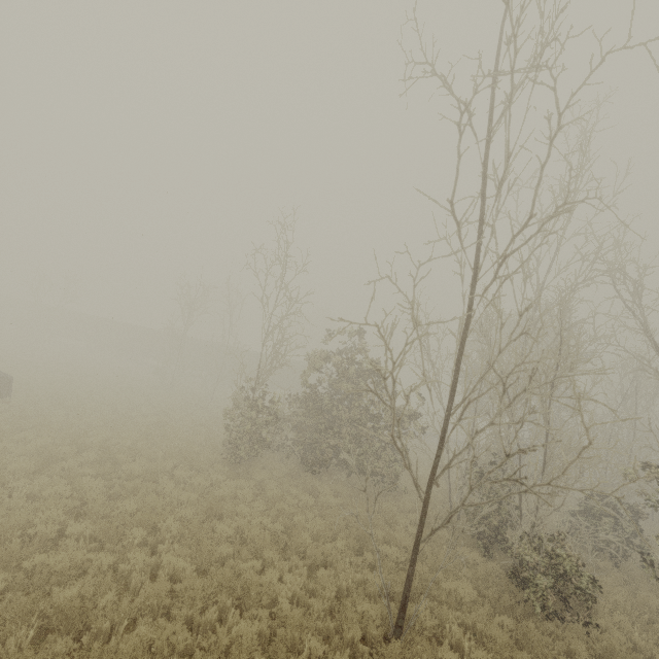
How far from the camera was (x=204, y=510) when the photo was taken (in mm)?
9539

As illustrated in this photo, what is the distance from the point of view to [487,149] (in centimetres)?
636

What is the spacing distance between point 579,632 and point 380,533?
512cm

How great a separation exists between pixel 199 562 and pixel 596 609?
10.6 meters

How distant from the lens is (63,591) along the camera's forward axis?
18.9ft

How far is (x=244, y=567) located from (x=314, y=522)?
11.2 ft

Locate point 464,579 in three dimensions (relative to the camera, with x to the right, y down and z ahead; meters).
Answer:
(3.78, 6.97, 9.20)

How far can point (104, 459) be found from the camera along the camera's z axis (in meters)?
11.6

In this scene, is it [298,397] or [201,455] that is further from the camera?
[298,397]

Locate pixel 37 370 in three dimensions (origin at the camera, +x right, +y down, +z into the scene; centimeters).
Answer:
(-2272, 317, 2564)

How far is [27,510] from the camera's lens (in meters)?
7.91

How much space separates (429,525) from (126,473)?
428 inches

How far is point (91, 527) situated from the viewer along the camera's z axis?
7590mm

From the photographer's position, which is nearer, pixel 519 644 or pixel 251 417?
pixel 519 644

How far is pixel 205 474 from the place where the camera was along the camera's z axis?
512 inches

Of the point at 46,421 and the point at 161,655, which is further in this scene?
the point at 46,421

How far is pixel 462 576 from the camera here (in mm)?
9406

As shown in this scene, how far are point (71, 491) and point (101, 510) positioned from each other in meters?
1.46

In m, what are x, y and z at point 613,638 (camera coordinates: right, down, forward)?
(6.43, 7.02, 7.47)

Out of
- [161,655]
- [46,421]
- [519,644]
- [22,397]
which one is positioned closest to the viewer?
[161,655]

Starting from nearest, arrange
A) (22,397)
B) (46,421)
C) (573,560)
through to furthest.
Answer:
1. (573,560)
2. (46,421)
3. (22,397)

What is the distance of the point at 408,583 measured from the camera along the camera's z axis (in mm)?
6359
